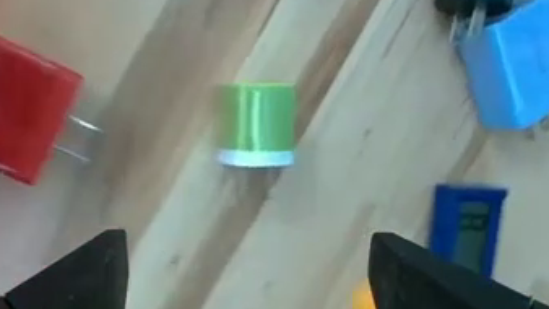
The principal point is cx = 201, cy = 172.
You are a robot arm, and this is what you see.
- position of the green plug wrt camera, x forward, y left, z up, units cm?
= (21.4, -2.2, 1.9)
